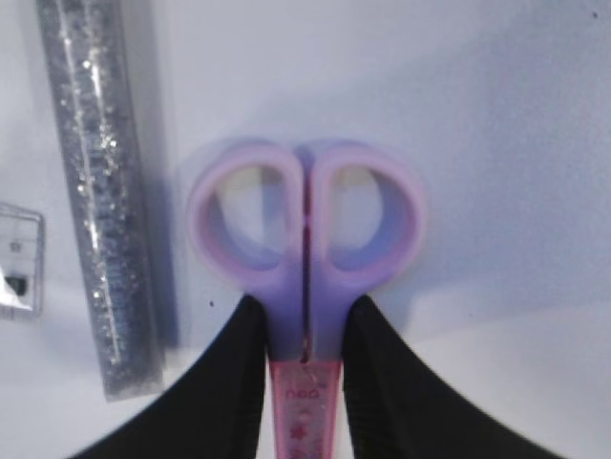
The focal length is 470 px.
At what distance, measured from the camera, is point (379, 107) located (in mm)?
101

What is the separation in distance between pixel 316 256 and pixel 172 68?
0.051 m

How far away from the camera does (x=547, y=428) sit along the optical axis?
137 mm

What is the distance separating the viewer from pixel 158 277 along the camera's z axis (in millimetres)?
115

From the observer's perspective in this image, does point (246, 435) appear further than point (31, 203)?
No

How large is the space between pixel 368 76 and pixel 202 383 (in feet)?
0.221

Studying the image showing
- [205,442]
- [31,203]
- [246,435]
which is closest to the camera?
[205,442]

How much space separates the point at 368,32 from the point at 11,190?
0.282 ft

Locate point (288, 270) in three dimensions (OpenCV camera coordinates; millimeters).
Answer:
(-4, 14, 111)

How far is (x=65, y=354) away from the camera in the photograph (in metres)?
0.125

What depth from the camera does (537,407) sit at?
13.4 centimetres

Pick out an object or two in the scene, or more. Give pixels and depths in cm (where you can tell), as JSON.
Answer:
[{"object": "silver glitter glue tube", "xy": [100, 201], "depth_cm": 9.6}, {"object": "clear ruler", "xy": [19, 259]}]

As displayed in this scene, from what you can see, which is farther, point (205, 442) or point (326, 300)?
point (326, 300)

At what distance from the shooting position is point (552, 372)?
0.423 ft

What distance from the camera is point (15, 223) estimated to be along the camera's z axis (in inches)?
4.30

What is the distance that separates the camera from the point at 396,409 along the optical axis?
71 millimetres

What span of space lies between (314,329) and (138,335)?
0.137 feet

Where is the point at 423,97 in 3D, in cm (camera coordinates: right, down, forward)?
(2.5, -2.4, 10.0)
